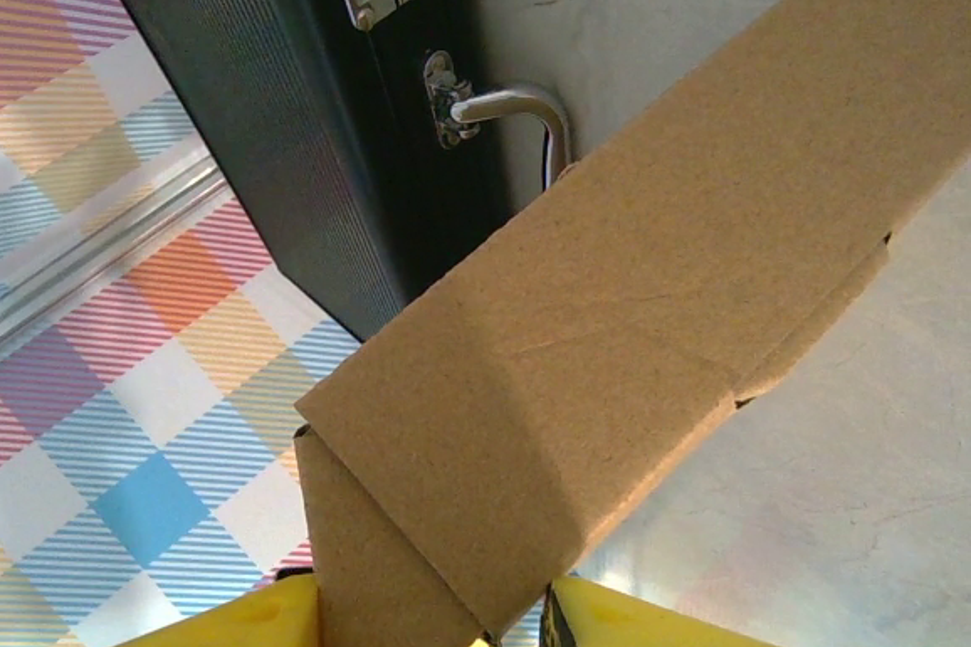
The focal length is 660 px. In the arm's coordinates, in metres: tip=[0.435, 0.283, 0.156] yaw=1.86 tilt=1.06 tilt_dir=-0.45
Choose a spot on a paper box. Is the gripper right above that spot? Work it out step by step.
Paper box: at (652, 276)
Where the gripper would land: (436, 610)
Offset right in the picture: about -0.015 m (measured in the arm's xy plane; from this camera angle, the point appears right of the landing spot)
Offset up in the picture: about 0.011 m
Picture right, in the arm's axes = (cos(yaw), sin(yaw)) = (cos(1.86), sin(1.86)) = (-0.285, 0.958)
Picture up, in the arm's axes = (-sin(yaw), cos(yaw)) = (-0.958, -0.285)
Move = offset right * picture right + offset up * picture up = -0.015 * (-0.285, 0.958) + 0.011 * (-0.958, -0.285) = (-0.006, -0.018) m
Target = tip + move = (0.435, 0.283) + (-0.006, -0.018) = (0.429, 0.265) m
Distance to move = sqrt((-0.006)^2 + (-0.018)^2) = 0.019 m
Lined up (within 0.02 m)? 0.019 < 0.02, so yes
